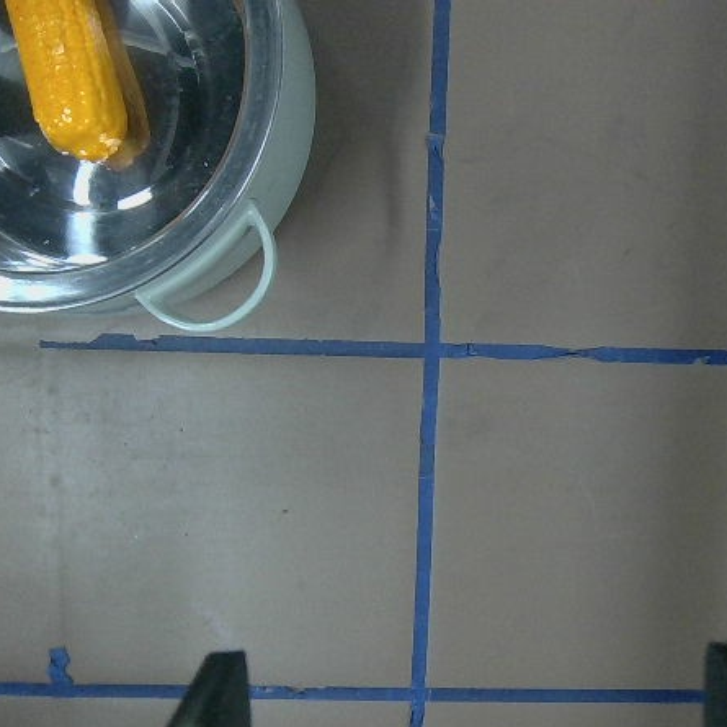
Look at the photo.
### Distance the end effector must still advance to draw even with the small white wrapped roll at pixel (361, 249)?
I can't answer that: there isn't a small white wrapped roll in the photo.

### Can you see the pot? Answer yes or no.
yes

